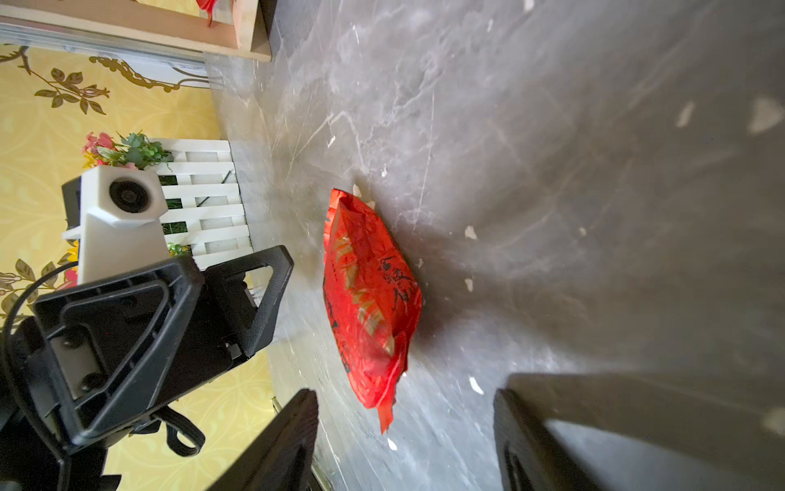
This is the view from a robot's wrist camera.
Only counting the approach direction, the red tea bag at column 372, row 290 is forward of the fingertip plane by 3.0 centimeters.
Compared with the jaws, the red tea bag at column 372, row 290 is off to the left.
